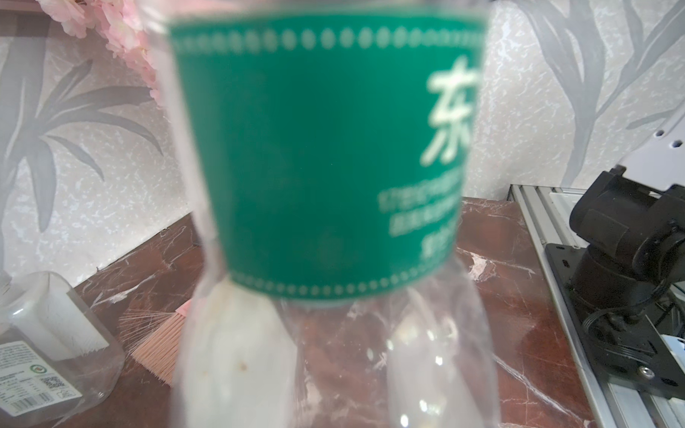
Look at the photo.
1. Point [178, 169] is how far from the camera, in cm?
Approximately 62.3 centimeters.
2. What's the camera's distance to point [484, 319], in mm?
About 322 millimeters from the camera.
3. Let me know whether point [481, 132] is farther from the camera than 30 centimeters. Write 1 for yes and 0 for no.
1
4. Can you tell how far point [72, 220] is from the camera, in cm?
44.6 centimeters, roughly.
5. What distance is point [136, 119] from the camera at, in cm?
It's 52.4 centimeters away.
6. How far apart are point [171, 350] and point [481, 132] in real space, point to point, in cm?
Looks like 66.2 centimeters.
